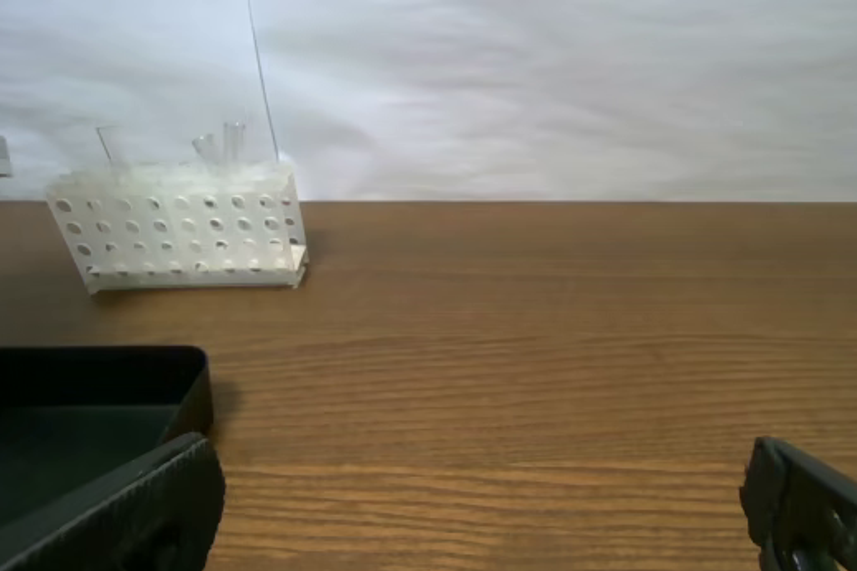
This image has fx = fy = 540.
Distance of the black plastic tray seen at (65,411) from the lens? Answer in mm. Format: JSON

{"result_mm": 337}

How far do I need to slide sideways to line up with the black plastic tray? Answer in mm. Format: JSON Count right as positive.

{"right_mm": -264}

